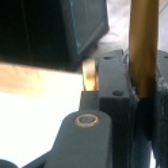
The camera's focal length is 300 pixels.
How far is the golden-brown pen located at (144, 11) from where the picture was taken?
0.09 metres

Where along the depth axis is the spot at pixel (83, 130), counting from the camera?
0.07 metres

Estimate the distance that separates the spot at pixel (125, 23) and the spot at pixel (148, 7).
2.45 metres

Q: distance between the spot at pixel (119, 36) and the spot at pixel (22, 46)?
0.97 metres

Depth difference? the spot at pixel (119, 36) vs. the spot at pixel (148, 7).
2.17 metres

